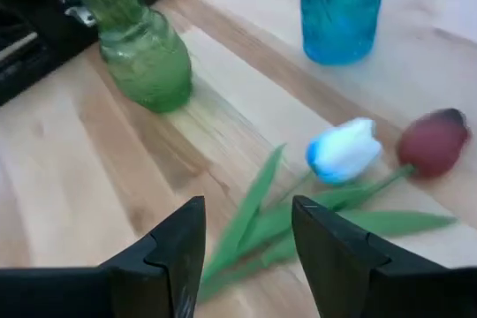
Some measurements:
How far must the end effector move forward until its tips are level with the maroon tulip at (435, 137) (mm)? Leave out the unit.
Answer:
69
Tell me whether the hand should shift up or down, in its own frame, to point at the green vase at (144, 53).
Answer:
up
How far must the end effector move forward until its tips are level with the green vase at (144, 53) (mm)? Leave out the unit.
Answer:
146
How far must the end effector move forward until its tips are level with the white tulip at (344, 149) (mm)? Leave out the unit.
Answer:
69
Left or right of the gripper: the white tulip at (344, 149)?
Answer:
right
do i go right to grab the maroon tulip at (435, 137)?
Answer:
yes
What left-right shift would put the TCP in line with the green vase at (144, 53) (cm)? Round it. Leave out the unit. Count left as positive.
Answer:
+7
